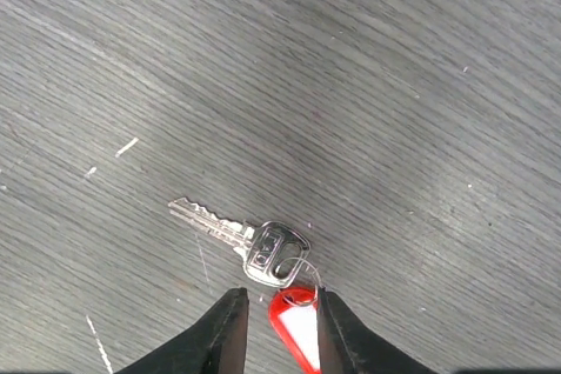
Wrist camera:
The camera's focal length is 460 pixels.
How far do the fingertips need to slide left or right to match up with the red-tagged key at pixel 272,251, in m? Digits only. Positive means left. +0.003
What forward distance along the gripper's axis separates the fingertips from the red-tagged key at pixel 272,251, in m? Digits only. 0.024
